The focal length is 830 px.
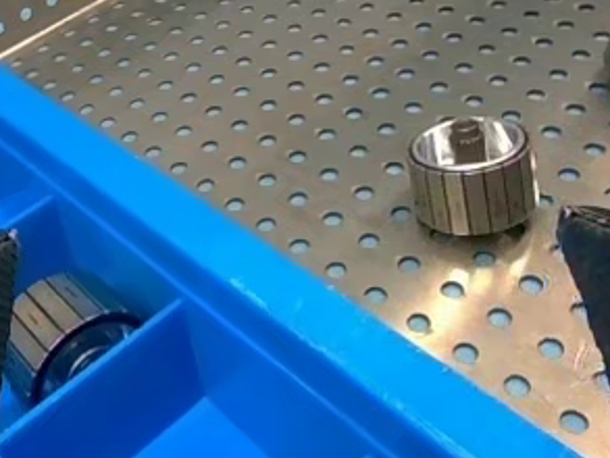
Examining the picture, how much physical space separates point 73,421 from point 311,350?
0.059 meters

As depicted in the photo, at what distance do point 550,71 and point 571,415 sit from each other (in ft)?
0.480

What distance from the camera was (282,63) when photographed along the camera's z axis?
328mm

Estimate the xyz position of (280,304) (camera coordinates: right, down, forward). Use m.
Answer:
(-0.005, 0.014, 0.161)

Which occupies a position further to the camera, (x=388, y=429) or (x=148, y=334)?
(x=148, y=334)

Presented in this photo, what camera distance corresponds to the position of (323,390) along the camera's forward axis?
0.521ft

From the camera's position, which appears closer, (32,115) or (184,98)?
(32,115)

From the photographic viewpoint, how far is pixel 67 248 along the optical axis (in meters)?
0.230

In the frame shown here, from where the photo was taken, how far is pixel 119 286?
21.2 centimetres

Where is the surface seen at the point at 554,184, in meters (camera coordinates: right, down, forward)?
(0.077, -0.015, 0.266)

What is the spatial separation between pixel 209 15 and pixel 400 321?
18.8 cm

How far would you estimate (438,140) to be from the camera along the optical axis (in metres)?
0.254

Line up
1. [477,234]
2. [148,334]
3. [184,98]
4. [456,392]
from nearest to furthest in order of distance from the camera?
1. [456,392]
2. [148,334]
3. [477,234]
4. [184,98]

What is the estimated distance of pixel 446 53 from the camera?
0.323 m

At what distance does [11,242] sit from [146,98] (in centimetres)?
22.7

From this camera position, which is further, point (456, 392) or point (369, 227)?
point (369, 227)

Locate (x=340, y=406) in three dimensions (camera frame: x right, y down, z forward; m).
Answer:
(0.006, 0.032, 0.157)

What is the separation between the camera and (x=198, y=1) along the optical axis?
1.214ft

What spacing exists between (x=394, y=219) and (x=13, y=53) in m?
0.201

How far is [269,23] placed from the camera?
0.349 m

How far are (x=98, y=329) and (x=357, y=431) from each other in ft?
0.227

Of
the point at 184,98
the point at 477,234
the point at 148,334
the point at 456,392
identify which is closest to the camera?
the point at 456,392

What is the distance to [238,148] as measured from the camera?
0.955 feet
